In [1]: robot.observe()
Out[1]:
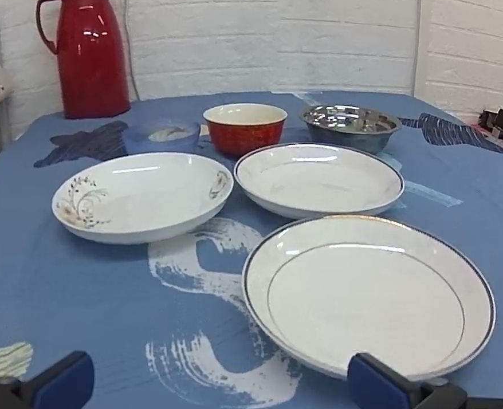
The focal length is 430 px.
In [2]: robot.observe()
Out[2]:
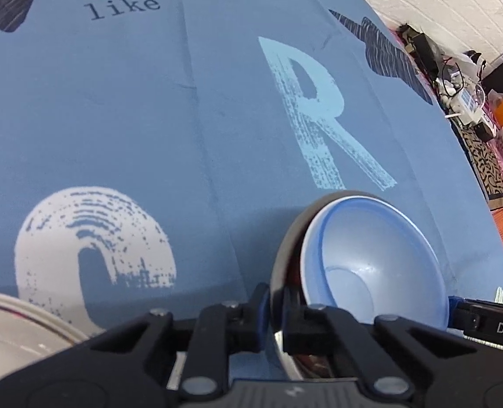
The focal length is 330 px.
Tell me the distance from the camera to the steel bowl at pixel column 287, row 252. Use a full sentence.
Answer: In camera coordinates, the steel bowl at pixel column 287, row 252 has a depth of 15.1 centimetres.
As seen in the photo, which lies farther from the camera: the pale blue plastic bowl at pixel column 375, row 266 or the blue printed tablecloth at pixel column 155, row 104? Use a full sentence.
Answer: For the pale blue plastic bowl at pixel column 375, row 266 versus the blue printed tablecloth at pixel column 155, row 104, the deeper object is the blue printed tablecloth.
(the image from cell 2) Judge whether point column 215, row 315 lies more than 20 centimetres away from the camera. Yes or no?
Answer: No
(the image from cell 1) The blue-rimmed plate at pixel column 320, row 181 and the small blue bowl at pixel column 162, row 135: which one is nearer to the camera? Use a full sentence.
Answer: Looking at the blue-rimmed plate at pixel column 320, row 181 and the small blue bowl at pixel column 162, row 135, what sits nearer the lens is the blue-rimmed plate.
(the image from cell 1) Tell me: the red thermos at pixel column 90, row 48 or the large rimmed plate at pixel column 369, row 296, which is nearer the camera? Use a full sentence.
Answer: The nearer to the camera, of the red thermos at pixel column 90, row 48 and the large rimmed plate at pixel column 369, row 296, is the large rimmed plate.
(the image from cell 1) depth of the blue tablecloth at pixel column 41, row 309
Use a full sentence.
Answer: Along the camera's viewing axis, the blue tablecloth at pixel column 41, row 309 is 29.9 centimetres out.
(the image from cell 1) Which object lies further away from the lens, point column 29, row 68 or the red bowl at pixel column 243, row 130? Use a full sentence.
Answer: In terms of distance to the camera, between point column 29, row 68 and the red bowl at pixel column 243, row 130 the larger belongs to point column 29, row 68.
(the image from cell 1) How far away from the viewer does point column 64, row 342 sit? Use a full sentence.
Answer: The distance between the camera and point column 64, row 342 comes out to 26.9 centimetres.
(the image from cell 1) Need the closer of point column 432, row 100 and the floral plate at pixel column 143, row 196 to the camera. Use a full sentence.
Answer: Depth-wise, of point column 432, row 100 and the floral plate at pixel column 143, row 196, the nearer is the floral plate at pixel column 143, row 196.
